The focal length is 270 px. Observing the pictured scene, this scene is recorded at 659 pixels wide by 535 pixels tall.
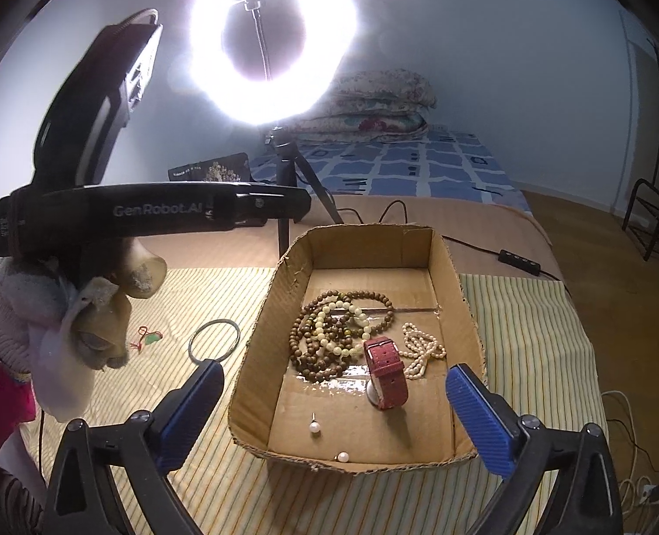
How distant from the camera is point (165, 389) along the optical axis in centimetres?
24.3

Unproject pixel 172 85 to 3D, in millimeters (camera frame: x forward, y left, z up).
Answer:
(628, 523, 619)

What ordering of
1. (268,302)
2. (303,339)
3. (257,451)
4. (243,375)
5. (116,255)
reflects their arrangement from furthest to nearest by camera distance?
(303,339)
(268,302)
(243,375)
(257,451)
(116,255)

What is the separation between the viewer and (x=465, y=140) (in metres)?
1.043

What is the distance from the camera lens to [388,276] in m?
0.333

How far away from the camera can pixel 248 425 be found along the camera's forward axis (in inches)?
6.70

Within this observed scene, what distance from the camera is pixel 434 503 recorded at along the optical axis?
13.0 centimetres

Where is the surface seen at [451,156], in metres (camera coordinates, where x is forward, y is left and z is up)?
(0.825, -0.426, 0.399)

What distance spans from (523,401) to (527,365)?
0.135ft

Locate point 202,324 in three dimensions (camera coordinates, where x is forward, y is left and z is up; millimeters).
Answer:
(319, 166, -73)

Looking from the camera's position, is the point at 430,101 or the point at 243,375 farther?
the point at 430,101

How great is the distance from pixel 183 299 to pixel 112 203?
34.0 centimetres

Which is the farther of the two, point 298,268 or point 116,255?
point 298,268

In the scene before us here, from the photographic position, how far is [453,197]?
53.4 centimetres

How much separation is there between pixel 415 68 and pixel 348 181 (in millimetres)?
1052

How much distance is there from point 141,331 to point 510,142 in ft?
5.866

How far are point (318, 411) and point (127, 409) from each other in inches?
9.31

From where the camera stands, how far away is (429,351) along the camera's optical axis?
0.762 ft

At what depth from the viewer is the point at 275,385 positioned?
22.2 centimetres

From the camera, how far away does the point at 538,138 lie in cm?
108.3

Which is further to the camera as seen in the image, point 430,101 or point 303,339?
point 430,101

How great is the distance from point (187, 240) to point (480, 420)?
23.37 inches

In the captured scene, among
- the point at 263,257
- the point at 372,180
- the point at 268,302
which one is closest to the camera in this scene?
the point at 268,302
